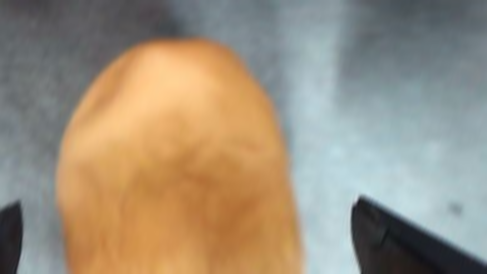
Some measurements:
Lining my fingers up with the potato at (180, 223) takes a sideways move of 0.2 centimeters to the left.
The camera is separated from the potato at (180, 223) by 11.9 centimeters.
